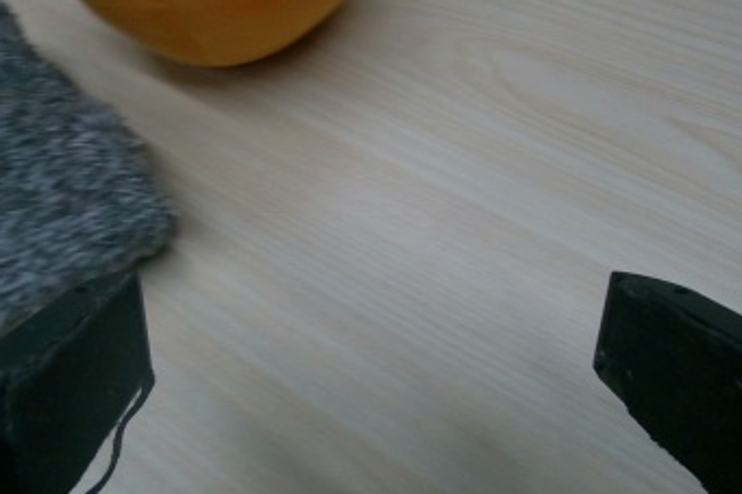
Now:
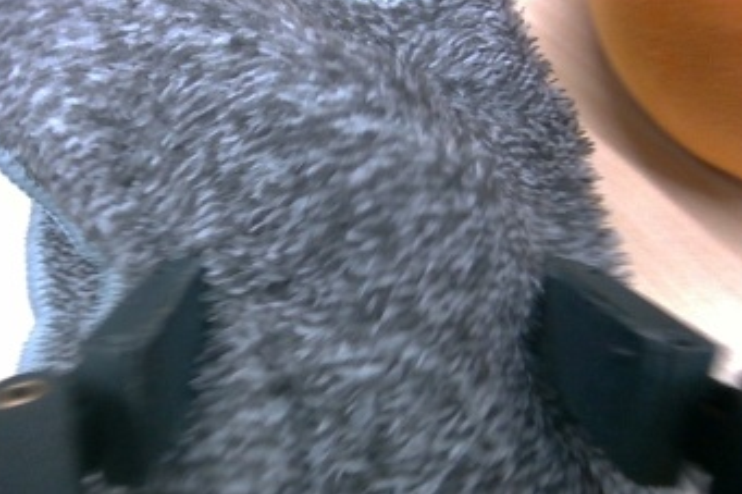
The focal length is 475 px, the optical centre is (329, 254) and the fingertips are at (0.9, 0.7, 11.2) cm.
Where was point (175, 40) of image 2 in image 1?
out of view
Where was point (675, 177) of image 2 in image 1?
[199, 82]
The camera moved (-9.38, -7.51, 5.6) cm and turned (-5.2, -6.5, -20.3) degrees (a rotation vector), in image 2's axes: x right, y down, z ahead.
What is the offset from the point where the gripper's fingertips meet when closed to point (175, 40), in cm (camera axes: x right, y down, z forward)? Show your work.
Same point in image 1: out of view, so can't triangulate
Depth ≈ 10.4 cm
Right of the camera = (x − centre x) × depth ÷ focal length = (175 − 329) × 10.4 ÷ 475 = -3.4 cm
Down from the camera = (y − centre y) × depth ÷ focal length = (40 − 254) × 10.4 ÷ 475 = -4.7 cm
From the fingertips = (right, down, depth) − fingertips = (-3.4, -4.7, 10.4) − (0.9, 0.7, 11.2) = (-4.3, -5.4, -0.8) cm
Between the fingers? no
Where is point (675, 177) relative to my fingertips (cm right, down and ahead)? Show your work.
Same point in image 1: (199, 82)
Lens distortion: small
Without the rotation = (199, 82) rotated by (5.2, 6.5, 20.3) degrees = (327, 9)
Disparity in x = 327 − 675 = -348 px
Pixels from centre = 327 − 329 = -2 px
Depth = (focal length × move right − pixels from centre × move ahead) ÷ disparity = (475 × (-9.38) − (-2) × 5.6) ÷ (-348) = (-4455.5 − (-11.2)) ÷ (-348) = -4444.3 ÷ (-348) = 12.8 cm
Right of the camera = (x − centre x) × depth ÷ focal length = (675 − 329) × 12.8 ÷ 475 = 9.3 cm
Down from the camera = (y − centre y) × depth ÷ focal length = (177 − 254) × 12.8 ÷ 475 = -2.1 cm
From the fingertips = (right, down, depth) − fingertips = (9.3, -2.1, 12.8) − (0.9, 0.7, 11.2) = (8.4, -2.8, 1.6) cm
Between the fingers? no
